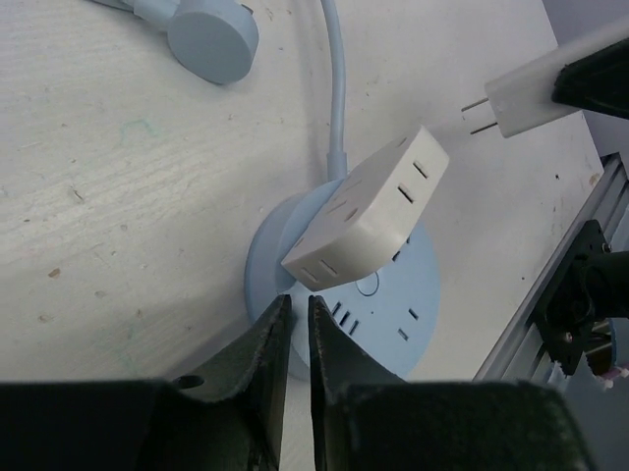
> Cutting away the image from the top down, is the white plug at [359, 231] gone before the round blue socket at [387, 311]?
Yes.
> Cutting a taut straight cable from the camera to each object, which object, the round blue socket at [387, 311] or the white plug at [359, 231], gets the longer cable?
The round blue socket.
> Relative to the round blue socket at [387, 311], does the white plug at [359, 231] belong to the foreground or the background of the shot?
The foreground.
